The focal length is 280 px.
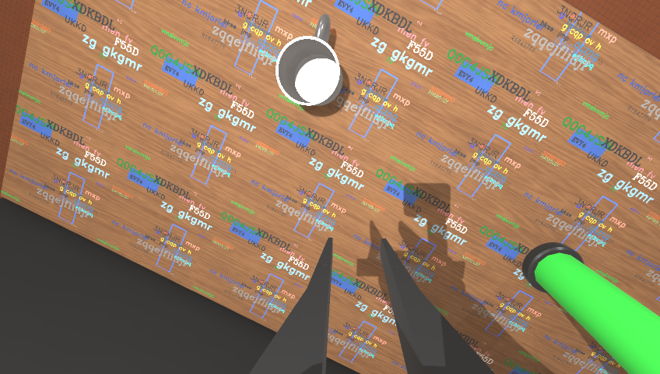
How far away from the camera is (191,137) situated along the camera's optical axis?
1.601 feet

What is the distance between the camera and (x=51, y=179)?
0.531m

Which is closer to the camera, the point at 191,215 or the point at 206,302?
the point at 191,215

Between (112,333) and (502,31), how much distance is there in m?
0.752

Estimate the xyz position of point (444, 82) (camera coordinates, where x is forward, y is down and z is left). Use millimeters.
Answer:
(433, -160, -174)

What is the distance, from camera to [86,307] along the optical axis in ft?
1.530

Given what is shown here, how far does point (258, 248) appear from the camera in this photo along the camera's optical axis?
537mm

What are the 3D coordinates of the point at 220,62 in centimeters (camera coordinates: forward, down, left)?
(45.1, -19.8, 17.4)

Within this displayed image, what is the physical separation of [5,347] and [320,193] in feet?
1.555

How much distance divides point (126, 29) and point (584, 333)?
3.145 feet

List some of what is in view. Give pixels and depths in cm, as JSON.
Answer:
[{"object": "mug", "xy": [310, 68], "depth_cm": 43.9}]

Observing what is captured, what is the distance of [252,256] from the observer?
21.36 inches

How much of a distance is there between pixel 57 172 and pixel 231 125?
352mm

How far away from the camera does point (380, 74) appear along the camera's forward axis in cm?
43.7

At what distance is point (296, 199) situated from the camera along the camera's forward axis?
0.504 metres

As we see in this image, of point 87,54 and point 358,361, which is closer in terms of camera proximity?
point 87,54

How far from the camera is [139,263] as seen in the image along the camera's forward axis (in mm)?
567
